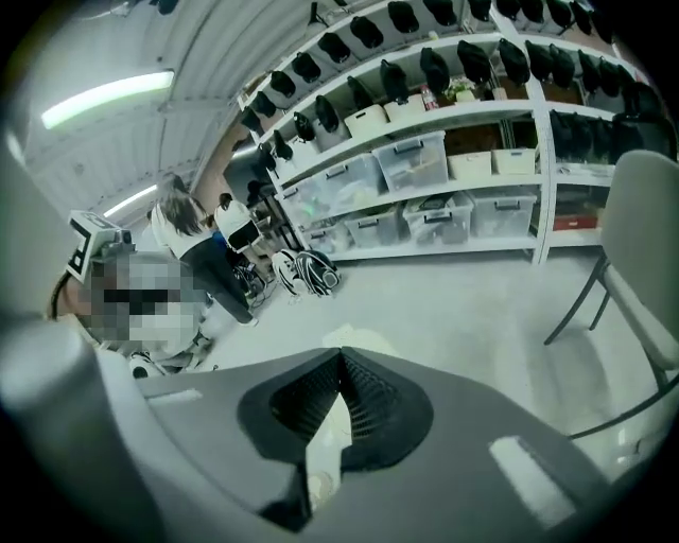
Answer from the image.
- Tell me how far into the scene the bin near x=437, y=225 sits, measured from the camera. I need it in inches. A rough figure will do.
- Roughly 36 inches
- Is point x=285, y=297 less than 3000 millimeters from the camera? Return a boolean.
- True
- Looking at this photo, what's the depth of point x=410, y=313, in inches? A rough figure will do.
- Roughly 35 inches
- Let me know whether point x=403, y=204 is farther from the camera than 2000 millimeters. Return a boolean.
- False
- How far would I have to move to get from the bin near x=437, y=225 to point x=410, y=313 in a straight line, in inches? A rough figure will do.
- Roughly 23 inches
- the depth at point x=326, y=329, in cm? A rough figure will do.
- Roughly 105 centimeters
